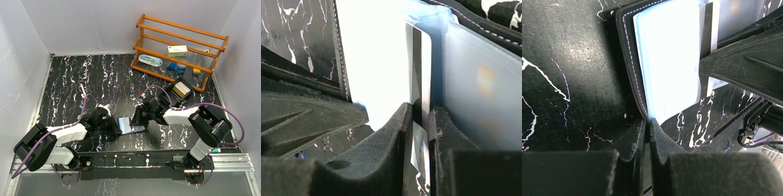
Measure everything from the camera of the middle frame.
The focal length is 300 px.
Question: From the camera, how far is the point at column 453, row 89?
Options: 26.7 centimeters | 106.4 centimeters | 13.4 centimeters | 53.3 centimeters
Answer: 13.4 centimeters

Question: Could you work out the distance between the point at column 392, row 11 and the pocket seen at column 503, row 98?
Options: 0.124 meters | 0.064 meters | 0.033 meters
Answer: 0.064 meters

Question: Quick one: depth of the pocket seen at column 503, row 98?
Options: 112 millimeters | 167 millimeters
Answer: 112 millimeters

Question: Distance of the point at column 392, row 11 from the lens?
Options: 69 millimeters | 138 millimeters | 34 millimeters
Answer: 138 millimeters

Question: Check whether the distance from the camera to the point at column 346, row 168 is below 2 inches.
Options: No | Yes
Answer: No

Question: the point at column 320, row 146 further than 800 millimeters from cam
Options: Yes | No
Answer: No

